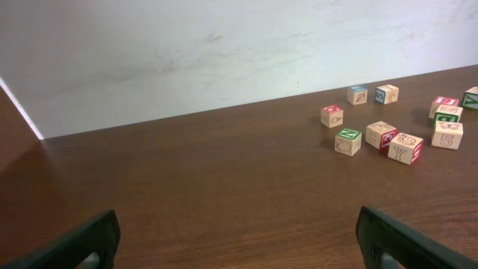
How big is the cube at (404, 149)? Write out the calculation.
Actual span ≈ 3.9 cm
Edge pixels: (401, 161), (409, 135)
Span in pixels = √((409 − 401)² + (161 − 135)²) = 27 px
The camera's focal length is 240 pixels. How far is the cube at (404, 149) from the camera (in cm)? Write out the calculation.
Distance from the camera = focal length × actual span / span in pixels = 240 × 3.9 / 27 = 34.7 cm
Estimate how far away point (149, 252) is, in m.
0.29
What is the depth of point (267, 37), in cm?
57.3
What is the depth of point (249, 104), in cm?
61.3
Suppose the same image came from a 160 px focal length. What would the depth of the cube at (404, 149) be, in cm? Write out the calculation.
Distance from the camera = focal length × actual span / span in pixels = 160 × 3.9 / 27 = 23.1 cm
